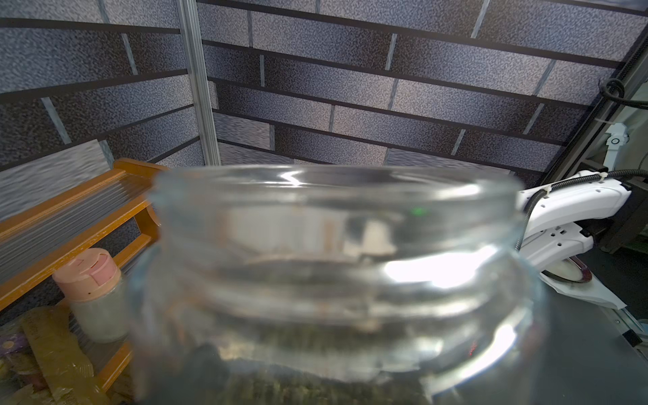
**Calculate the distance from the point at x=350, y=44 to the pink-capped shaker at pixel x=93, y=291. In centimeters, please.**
63.0

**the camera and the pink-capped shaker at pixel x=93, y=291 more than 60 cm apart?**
nope

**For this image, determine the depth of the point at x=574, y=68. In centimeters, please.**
50.3

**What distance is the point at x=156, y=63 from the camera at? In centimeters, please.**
53.9

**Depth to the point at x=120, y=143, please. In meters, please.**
0.493

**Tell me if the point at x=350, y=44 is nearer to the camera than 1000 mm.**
yep

